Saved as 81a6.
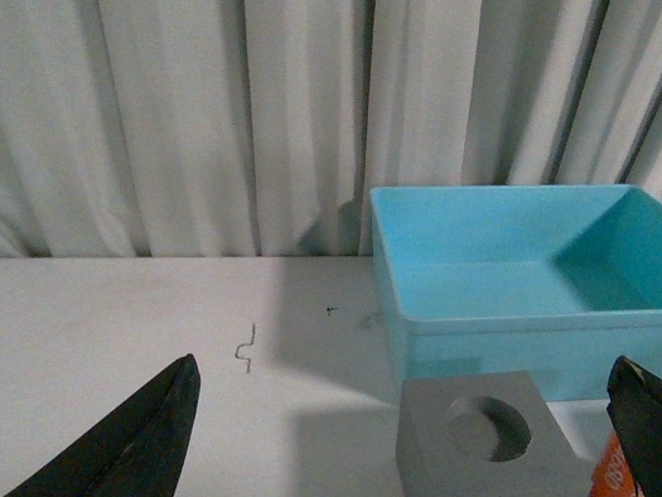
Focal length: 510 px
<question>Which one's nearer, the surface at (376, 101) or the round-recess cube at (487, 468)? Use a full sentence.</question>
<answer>Between the surface at (376, 101) and the round-recess cube at (487, 468), the one that comes first in depth is the round-recess cube at (487, 468).</answer>
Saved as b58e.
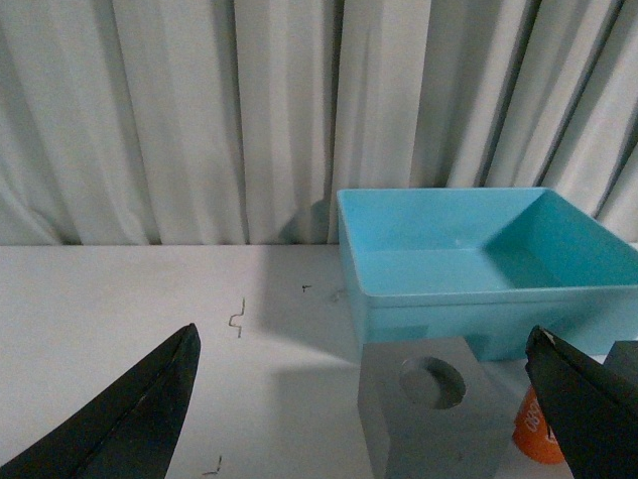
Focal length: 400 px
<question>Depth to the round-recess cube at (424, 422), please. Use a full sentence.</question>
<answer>The round-recess cube at (424, 422) appears at a camera distance of 278 mm.</answer>
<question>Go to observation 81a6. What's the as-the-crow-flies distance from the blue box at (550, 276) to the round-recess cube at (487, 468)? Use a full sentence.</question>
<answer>Measured in 3D, the distance from the blue box at (550, 276) to the round-recess cube at (487, 468) is 368 mm.</answer>
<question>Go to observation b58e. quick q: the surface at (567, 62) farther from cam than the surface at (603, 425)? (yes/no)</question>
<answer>Yes.</answer>
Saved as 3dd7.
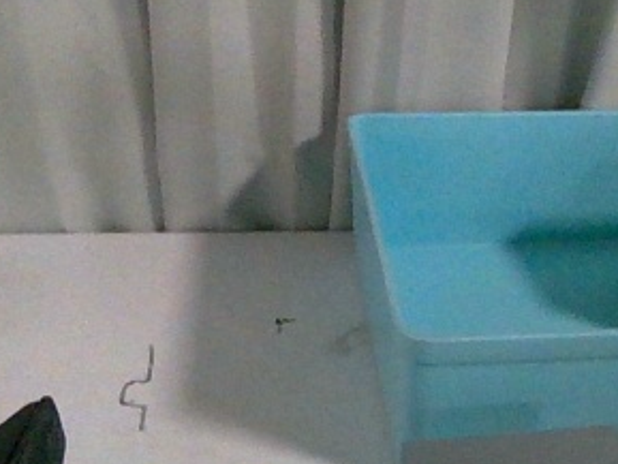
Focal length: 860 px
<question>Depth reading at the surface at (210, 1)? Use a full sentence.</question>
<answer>The surface at (210, 1) is at a depth of 529 mm.</answer>
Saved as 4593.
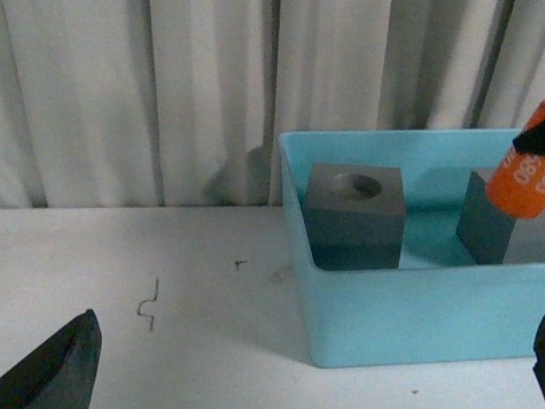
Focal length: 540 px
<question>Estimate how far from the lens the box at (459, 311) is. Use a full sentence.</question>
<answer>The box at (459, 311) appears at a camera distance of 396 mm.</answer>
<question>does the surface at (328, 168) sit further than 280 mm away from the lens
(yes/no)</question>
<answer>Yes.</answer>
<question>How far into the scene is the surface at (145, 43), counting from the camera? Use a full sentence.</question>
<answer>The surface at (145, 43) lies at roughly 528 mm from the camera.</answer>
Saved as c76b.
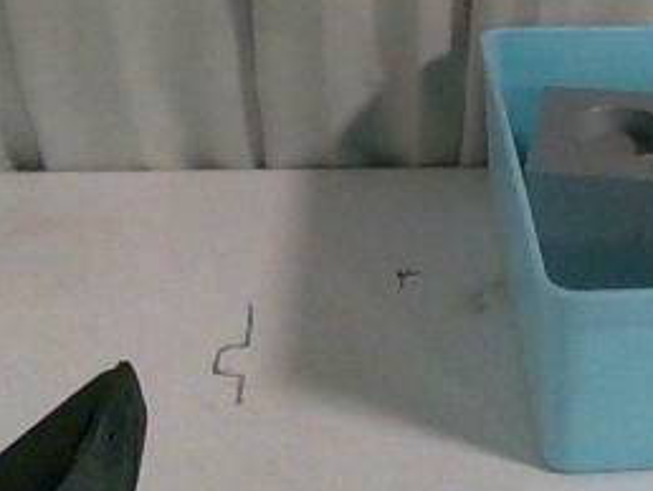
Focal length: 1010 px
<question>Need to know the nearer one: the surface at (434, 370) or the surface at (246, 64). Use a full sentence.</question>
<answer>Looking at the surface at (434, 370) and the surface at (246, 64), the camera sits closer to the surface at (434, 370).</answer>
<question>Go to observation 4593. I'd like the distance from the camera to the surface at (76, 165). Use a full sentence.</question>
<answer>The estimated depth of the surface at (76, 165) from the camera is 593 mm.</answer>
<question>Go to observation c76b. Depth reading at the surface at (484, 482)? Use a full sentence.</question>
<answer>The scene depth at the surface at (484, 482) is 429 mm.</answer>
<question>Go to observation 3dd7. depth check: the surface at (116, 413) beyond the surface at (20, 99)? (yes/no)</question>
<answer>No.</answer>
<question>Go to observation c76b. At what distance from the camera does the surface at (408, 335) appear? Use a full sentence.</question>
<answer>From where the picture was taken, the surface at (408, 335) is about 506 mm away.</answer>
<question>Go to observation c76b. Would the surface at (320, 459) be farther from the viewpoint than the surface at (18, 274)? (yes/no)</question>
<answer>No.</answer>
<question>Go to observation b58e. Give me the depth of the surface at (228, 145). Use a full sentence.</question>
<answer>Looking through the camera, the surface at (228, 145) is about 549 mm away.</answer>
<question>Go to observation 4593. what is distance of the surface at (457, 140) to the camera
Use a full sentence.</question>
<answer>From the look of it, the surface at (457, 140) is 584 mm from the camera.</answer>
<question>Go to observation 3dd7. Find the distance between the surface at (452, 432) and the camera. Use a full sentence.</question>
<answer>The distance from the camera to the surface at (452, 432) is 399 mm.</answer>
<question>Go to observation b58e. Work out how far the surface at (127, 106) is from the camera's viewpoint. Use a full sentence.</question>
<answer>The surface at (127, 106) is at a depth of 518 mm.</answer>
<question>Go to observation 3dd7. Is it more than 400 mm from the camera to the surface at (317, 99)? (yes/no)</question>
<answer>Yes.</answer>
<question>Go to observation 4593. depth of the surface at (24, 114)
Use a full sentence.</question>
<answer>The camera is separated from the surface at (24, 114) by 566 mm.</answer>
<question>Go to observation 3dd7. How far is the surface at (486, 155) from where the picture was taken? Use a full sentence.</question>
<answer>From the look of it, the surface at (486, 155) is 581 mm from the camera.</answer>
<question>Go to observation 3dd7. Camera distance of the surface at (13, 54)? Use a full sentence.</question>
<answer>The camera's distance to the surface at (13, 54) comes out to 552 mm.</answer>
